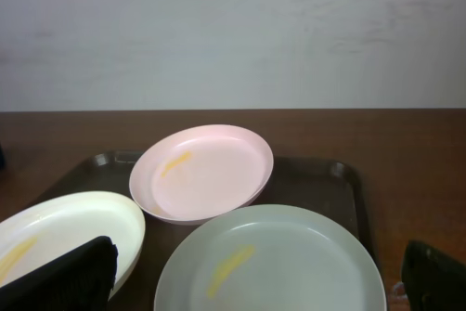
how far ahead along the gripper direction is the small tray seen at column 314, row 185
26.4 centimetres
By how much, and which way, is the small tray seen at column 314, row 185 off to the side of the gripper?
7.3 centimetres right
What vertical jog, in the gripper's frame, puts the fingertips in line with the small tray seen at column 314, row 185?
14.3 centimetres down
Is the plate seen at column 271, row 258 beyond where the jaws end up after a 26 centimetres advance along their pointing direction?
Nope
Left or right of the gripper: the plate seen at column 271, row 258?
Right
